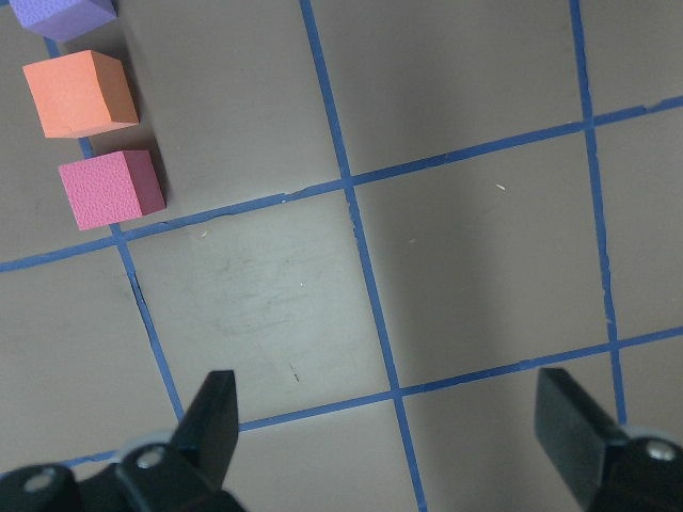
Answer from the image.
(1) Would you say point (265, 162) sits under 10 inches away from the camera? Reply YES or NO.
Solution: NO.
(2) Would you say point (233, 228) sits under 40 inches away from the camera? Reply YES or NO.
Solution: YES.
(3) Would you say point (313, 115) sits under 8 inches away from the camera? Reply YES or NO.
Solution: NO.
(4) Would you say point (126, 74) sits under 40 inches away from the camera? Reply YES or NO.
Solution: YES.
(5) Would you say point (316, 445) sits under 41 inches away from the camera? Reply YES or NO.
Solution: YES.
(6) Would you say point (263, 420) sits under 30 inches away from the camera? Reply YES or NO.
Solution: YES.
